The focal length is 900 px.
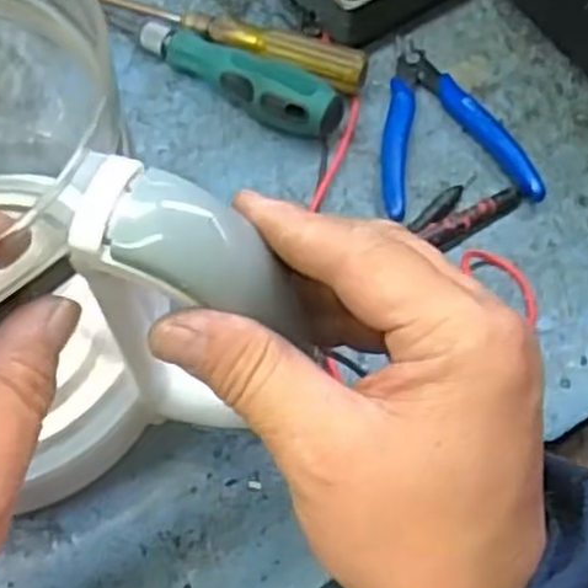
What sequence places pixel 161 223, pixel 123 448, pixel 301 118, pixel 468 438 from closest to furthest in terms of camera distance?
pixel 468 438
pixel 161 223
pixel 123 448
pixel 301 118

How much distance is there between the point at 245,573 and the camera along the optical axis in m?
0.36

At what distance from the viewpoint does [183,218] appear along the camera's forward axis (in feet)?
0.89

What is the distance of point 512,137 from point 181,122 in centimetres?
17.5

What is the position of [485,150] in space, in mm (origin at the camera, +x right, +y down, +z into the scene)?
(101, -76, 471)

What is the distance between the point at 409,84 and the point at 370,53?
36 mm

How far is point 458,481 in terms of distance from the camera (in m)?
0.23

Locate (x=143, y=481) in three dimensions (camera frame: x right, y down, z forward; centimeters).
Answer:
(-6.4, 8.0, 38.4)

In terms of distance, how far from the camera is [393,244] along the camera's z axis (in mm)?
253

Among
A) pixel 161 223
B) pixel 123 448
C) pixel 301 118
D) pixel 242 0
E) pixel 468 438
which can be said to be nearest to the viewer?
pixel 468 438

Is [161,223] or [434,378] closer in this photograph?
[434,378]

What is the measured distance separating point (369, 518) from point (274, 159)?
0.871 feet

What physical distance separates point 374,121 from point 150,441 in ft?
0.68

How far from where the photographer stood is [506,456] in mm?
235

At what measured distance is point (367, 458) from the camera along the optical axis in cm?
23.6

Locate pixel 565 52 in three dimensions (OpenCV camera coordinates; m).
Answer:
(0.155, -0.138, 0.507)

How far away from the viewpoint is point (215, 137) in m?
0.47

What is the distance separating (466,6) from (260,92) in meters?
0.15

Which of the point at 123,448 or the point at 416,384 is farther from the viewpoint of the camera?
the point at 123,448

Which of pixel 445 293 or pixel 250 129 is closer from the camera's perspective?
pixel 445 293

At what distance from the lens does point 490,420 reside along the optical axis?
0.23 m

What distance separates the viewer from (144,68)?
1.623ft

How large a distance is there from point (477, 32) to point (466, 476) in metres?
0.35
